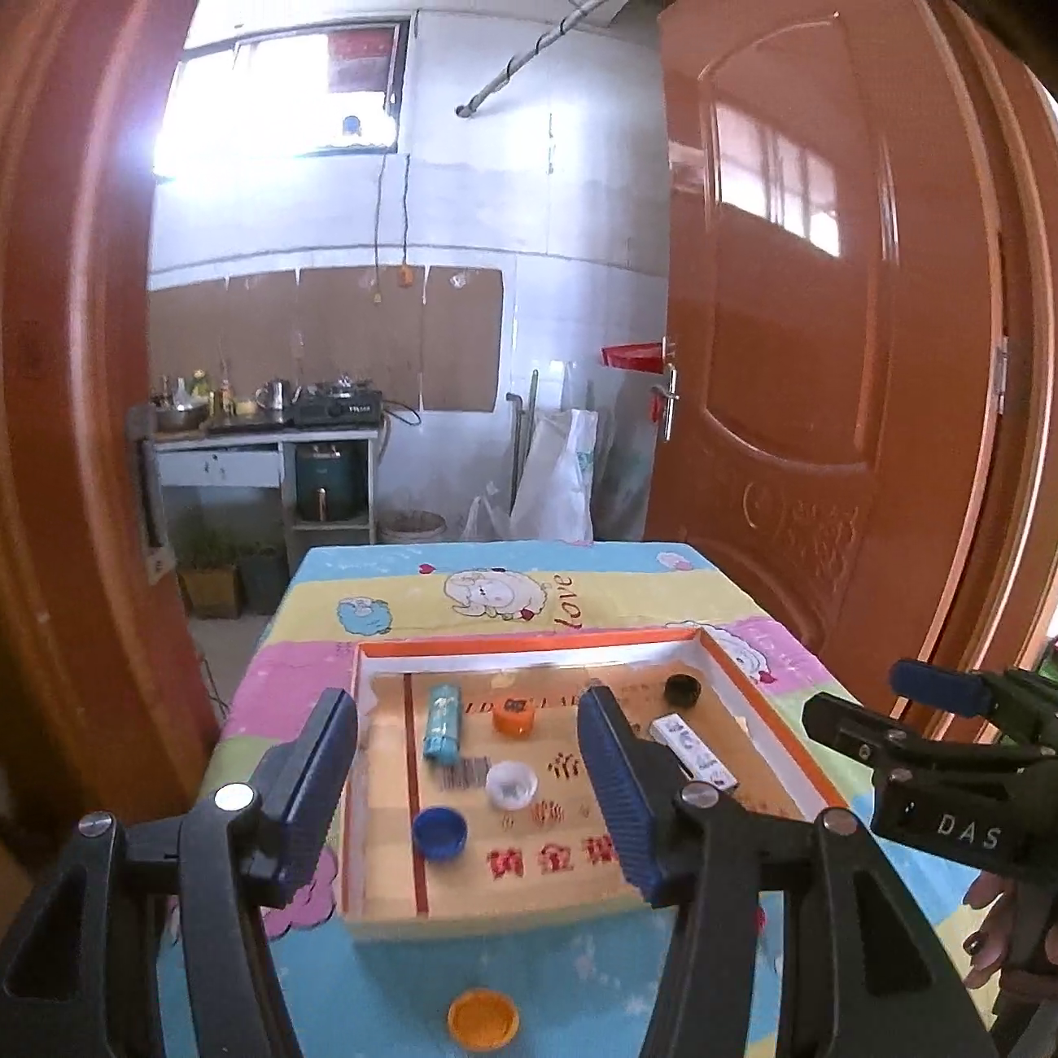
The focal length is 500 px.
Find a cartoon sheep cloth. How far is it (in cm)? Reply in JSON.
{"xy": [482, 592], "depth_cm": 52.9}
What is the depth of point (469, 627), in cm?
47.0
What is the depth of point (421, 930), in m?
0.184
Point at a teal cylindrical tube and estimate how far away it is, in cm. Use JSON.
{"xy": [441, 744], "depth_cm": 30.2}
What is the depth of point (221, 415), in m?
1.771
